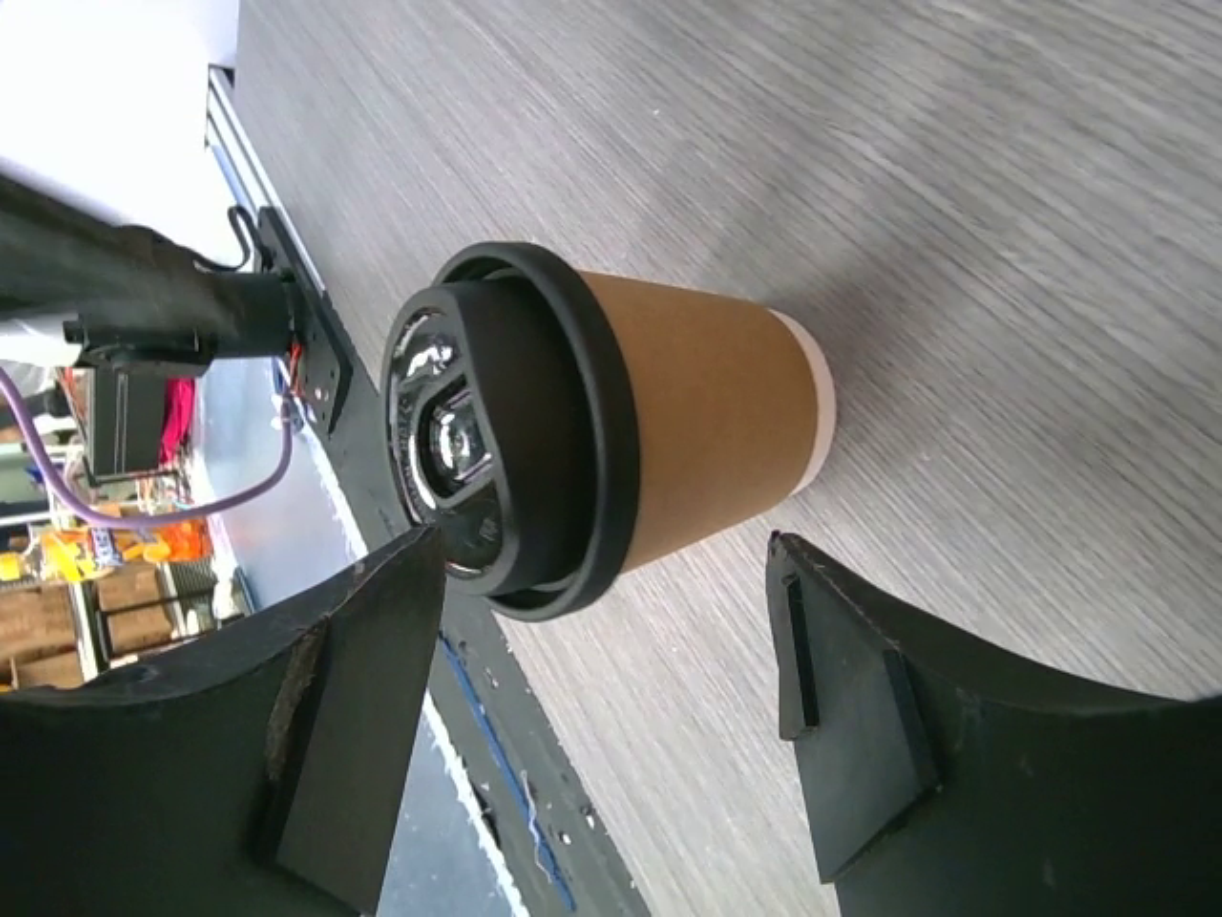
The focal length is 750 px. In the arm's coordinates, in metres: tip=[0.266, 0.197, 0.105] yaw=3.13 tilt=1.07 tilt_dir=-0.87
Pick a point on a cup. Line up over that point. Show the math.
Cup: pixel (587, 421)
Spot straight below the gripper: (619, 543)
Gap right in the image ≈ -0.005 m
Gap up in the image ≈ 0.025 m
Image right, in the arm's axes = (cos(yaw), sin(yaw)) = (cos(3.13), sin(3.13)) = (-1.000, 0.012)
Image up, in the arm's axes = (-sin(yaw), cos(yaw)) = (-0.012, -1.000)
Move = gap right · image right + gap up · image up = -0.005 · (-1.000, 0.012) + 0.025 · (-0.012, -1.000) = (0.005, -0.025) m
Target = tip + move = (0.266, 0.197) + (0.005, -0.025) = (0.271, 0.172) m
Distance to move = √(0.005² + (-0.025)²) = 0.025 m
Lined up before moving (within 0.02 m)? 0.025 ≥ 0.02, so no
